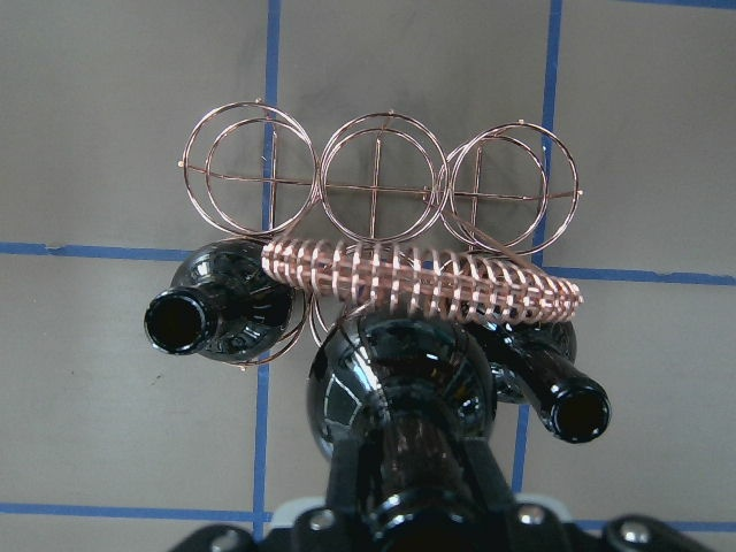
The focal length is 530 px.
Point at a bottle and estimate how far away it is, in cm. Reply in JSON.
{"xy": [223, 311], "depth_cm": 23.1}
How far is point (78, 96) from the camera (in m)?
0.445
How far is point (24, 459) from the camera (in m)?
0.478
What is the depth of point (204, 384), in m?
0.476
